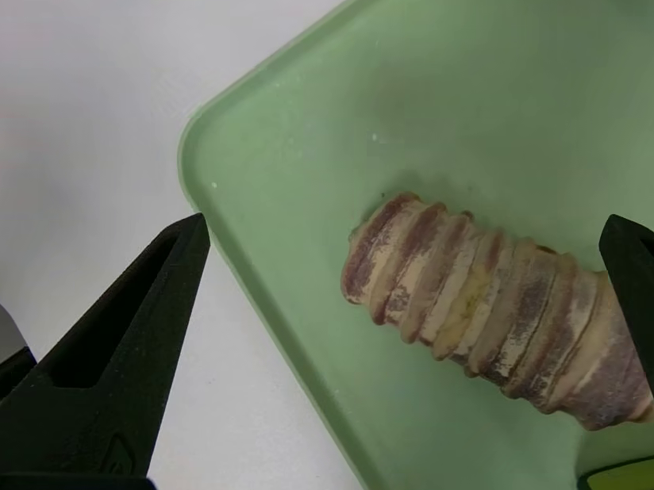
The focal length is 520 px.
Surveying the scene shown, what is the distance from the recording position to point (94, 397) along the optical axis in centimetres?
7.2

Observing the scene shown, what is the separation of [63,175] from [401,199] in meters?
0.201

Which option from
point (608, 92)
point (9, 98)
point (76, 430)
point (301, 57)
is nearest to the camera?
point (76, 430)

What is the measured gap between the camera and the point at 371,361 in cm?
26.5

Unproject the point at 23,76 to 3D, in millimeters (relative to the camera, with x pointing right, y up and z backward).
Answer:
(-178, 99, -313)

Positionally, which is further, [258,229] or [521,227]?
[258,229]

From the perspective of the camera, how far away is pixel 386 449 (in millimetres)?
264

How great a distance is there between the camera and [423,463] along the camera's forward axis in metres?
0.260

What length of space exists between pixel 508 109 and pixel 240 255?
0.157 meters

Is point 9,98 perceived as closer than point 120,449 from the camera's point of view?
No

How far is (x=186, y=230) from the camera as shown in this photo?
0.111m

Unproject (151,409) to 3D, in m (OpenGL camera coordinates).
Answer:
(-0.030, -0.028, -0.089)

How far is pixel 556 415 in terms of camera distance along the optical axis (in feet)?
0.801

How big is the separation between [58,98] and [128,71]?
1.84 inches

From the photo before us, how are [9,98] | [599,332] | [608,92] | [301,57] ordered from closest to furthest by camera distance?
[599,332] → [608,92] → [301,57] → [9,98]

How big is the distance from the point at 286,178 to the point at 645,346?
8.07 inches

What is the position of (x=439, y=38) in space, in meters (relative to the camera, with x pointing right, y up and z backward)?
(0.056, 0.103, -0.255)

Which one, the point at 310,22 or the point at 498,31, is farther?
the point at 310,22

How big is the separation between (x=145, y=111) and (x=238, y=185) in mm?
70

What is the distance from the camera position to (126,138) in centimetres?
29.8

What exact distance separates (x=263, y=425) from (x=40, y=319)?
14.9 centimetres

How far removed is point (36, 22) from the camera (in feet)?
1.020

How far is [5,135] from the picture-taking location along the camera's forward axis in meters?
0.317
